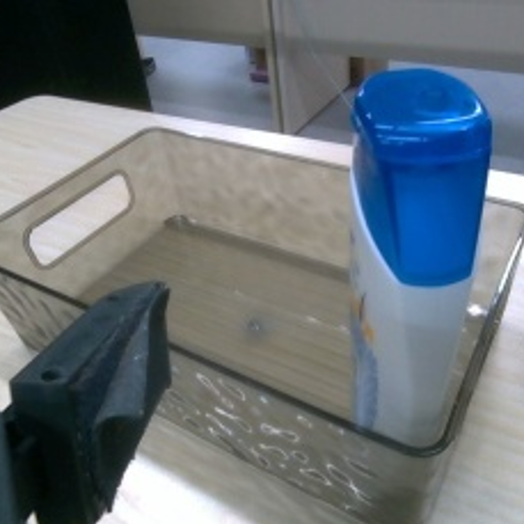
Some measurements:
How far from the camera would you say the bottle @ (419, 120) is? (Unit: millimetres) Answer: 118 mm
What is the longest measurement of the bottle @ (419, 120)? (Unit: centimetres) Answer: 11.5 cm
